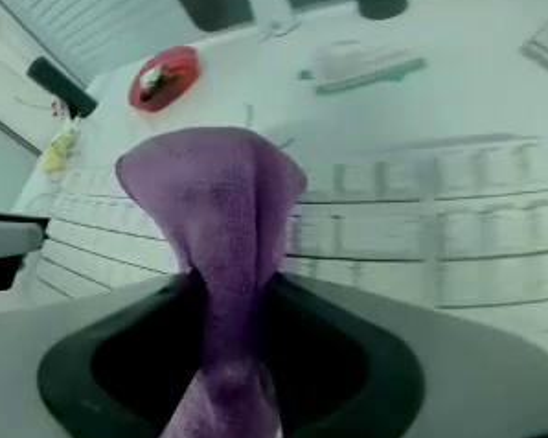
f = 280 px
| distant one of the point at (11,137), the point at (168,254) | The point at (11,137). |
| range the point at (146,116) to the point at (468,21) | 35.2 cm. |
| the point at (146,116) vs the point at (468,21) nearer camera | The point at (468,21). |
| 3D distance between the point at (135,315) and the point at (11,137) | 139.3 cm. |
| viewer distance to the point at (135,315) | 7.1 cm. |
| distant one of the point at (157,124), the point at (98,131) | The point at (98,131). |
